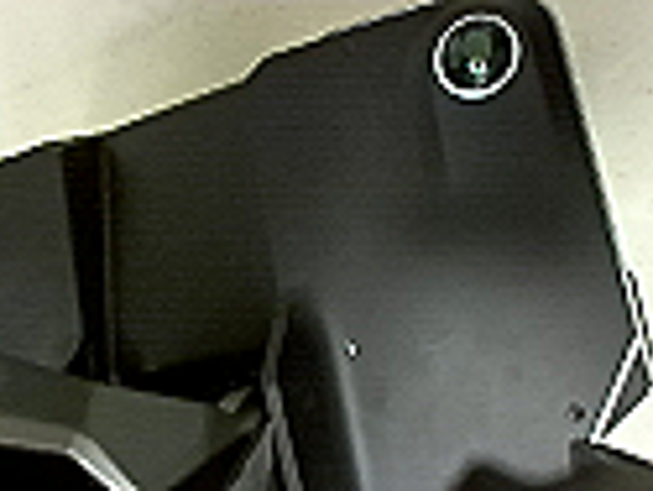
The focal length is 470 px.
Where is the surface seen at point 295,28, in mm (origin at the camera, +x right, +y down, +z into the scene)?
(-41, -291, 636)

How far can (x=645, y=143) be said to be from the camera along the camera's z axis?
506 mm

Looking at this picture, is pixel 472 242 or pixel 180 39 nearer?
pixel 472 242

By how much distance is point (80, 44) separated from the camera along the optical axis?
2.461ft

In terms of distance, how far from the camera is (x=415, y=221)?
318mm

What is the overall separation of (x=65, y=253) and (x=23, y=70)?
52.7cm

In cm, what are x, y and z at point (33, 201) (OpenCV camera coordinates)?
(-27.0, -4.1, 45.0)

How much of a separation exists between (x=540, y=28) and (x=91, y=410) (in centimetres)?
33.6

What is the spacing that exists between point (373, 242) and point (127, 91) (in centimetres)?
57.0

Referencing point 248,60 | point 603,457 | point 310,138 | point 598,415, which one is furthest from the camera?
point 248,60

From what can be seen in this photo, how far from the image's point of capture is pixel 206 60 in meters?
0.682

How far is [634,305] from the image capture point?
27.9 centimetres

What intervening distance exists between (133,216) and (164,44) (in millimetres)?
368

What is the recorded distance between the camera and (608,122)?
516 millimetres

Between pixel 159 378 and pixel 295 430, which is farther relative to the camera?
pixel 159 378

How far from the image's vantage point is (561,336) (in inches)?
11.40

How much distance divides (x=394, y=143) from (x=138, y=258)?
0.266 meters

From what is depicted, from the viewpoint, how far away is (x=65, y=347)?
1.397ft

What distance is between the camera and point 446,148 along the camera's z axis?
0.312 meters

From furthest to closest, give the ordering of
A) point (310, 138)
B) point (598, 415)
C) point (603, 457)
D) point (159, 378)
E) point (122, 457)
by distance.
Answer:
point (159, 378)
point (310, 138)
point (598, 415)
point (122, 457)
point (603, 457)

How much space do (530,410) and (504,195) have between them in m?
0.138

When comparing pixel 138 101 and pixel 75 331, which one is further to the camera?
pixel 138 101

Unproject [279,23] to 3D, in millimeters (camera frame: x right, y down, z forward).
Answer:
(-63, -301, 642)
